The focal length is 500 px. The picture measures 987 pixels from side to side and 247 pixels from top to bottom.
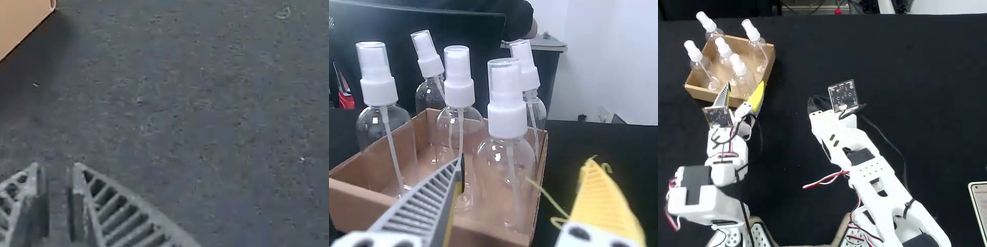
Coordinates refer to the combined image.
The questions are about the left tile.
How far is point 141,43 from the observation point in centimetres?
31.2

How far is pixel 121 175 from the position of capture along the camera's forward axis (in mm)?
256

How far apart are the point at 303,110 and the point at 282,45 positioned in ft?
0.16

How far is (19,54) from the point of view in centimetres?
30.7

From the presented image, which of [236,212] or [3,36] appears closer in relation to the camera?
[236,212]

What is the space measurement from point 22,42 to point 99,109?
0.08m

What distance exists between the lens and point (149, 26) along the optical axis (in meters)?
0.32

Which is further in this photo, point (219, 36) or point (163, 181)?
point (219, 36)

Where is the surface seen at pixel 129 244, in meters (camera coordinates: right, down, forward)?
(-0.007, 0.025, 0.105)

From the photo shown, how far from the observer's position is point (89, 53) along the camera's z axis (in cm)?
30.4

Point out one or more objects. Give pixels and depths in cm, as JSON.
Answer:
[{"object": "black table", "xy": [271, 69], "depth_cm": 30.3}]

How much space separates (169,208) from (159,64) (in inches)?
3.73

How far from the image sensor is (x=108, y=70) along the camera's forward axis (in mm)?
297

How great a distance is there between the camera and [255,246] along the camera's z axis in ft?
0.77

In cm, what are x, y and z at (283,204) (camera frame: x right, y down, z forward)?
(5.5, 3.8, 24.9)

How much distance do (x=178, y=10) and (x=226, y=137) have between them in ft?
0.34

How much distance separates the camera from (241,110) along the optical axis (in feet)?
0.93
